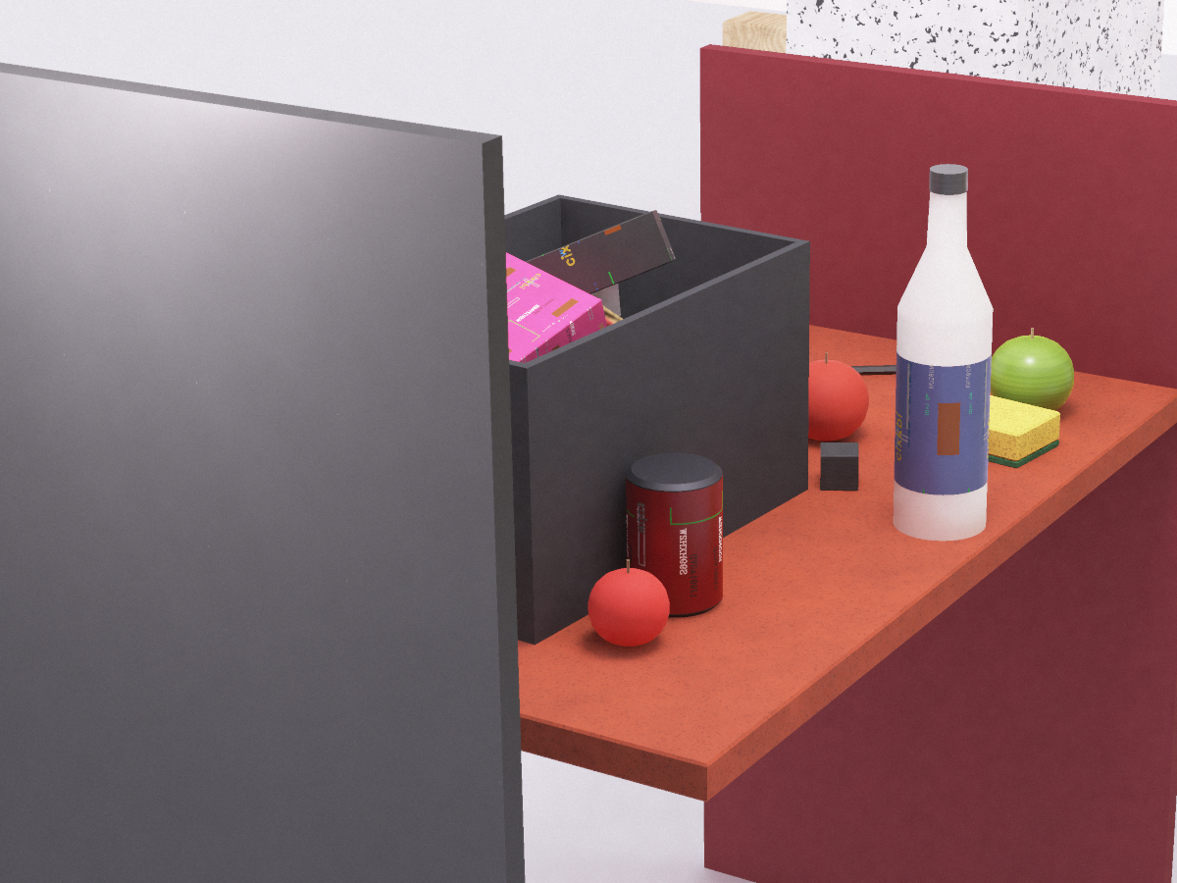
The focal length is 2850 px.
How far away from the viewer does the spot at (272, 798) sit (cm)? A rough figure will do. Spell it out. One hundred eighty-two centimetres
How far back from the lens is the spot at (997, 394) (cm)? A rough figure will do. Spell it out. Two hundred fifty-six centimetres
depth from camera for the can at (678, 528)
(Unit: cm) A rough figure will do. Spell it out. Two hundred fifteen centimetres
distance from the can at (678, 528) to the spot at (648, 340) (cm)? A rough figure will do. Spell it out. Fifteen centimetres
